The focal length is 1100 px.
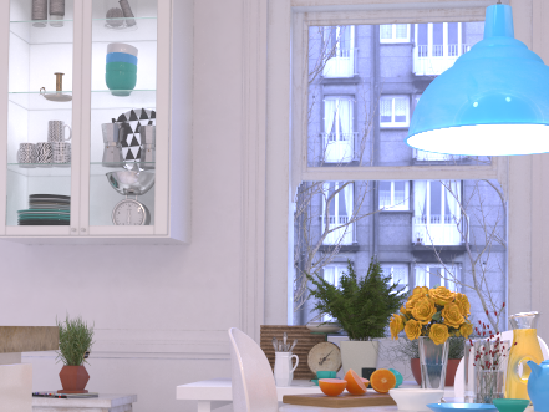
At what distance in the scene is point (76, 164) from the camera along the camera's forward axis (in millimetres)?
4958

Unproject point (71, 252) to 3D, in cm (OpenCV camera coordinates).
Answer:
(-98, 22, 533)

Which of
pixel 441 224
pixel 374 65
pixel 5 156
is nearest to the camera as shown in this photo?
pixel 5 156

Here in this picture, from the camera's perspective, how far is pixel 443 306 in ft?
10.1

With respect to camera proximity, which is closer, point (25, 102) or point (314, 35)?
point (25, 102)

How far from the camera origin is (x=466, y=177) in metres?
5.21

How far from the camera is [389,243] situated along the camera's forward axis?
843 centimetres

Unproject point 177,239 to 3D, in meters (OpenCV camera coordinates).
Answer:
(-0.44, 0.15, 4.99)

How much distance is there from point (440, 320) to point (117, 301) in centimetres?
252

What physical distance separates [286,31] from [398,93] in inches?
24.0

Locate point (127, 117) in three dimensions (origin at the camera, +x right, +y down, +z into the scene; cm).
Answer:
(-65, -39, 494)

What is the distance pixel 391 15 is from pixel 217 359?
183 centimetres

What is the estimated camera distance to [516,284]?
198 inches

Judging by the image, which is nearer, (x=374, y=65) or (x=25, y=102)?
(x=25, y=102)

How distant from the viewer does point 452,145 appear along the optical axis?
3.58 m

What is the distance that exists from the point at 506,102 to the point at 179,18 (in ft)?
7.70

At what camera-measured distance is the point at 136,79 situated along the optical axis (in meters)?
4.96

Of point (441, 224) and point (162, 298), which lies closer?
point (162, 298)

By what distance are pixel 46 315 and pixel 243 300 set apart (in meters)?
0.97

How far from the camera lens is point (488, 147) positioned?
3.60 m

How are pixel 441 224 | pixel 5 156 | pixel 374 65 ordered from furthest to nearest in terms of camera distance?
1. pixel 441 224
2. pixel 374 65
3. pixel 5 156

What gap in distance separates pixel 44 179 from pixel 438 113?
2.35m

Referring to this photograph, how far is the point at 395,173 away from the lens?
5260 mm
